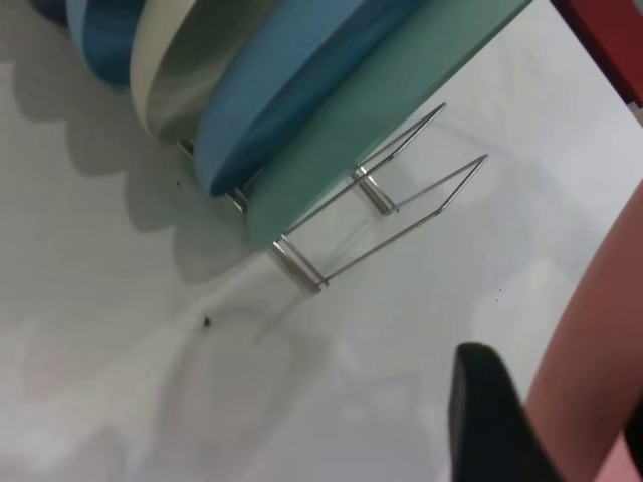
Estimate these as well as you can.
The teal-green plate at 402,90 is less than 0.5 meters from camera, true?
Yes.
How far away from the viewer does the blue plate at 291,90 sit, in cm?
I'd say 23.0 centimeters.
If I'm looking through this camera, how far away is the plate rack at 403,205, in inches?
Close to 16.8 inches.
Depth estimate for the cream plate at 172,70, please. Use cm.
The depth is 25.8 centimeters.
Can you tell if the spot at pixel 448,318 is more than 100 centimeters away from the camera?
No.
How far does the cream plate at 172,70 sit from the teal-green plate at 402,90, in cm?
Roughly 10.1 centimeters in a straight line.
